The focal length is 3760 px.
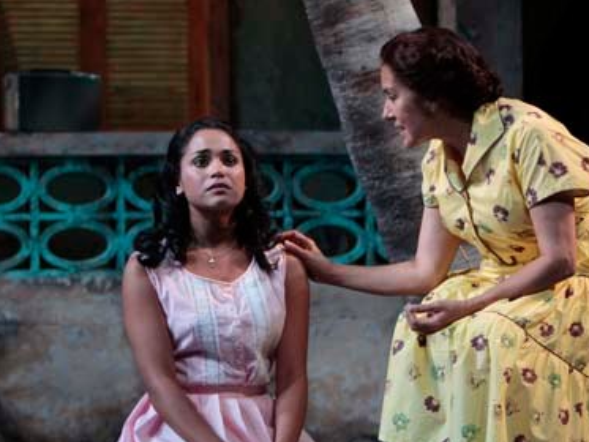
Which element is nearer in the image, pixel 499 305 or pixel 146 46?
pixel 499 305

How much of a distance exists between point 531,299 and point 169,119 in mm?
8088

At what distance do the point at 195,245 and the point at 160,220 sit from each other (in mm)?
130

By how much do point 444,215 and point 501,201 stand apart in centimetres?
44

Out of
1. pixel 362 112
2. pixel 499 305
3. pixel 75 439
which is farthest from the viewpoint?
pixel 75 439

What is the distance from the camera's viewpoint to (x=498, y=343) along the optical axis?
31.1 ft

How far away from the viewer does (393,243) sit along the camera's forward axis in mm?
12513

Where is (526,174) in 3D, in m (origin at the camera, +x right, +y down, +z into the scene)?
(0.59, -0.12, 9.60)

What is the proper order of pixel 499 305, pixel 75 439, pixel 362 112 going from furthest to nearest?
pixel 75 439 > pixel 362 112 > pixel 499 305

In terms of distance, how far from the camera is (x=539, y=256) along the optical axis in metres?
9.81

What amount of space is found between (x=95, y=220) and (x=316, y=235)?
113cm

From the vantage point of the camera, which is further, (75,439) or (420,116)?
(75,439)

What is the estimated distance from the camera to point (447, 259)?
10.4 meters

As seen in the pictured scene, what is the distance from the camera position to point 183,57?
17590 millimetres

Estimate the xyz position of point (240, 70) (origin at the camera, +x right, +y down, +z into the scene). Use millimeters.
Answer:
(-250, -704, 17540)

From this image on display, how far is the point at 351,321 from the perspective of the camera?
52.1 ft

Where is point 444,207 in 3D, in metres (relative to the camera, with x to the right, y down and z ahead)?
(0.40, -0.04, 10.14)

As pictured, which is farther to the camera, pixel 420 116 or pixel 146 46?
pixel 146 46

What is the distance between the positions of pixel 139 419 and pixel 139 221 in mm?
5802

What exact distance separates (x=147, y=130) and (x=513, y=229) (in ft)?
25.8

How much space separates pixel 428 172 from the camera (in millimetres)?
10318

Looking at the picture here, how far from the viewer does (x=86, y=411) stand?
15.5m

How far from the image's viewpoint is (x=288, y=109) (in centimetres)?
1760
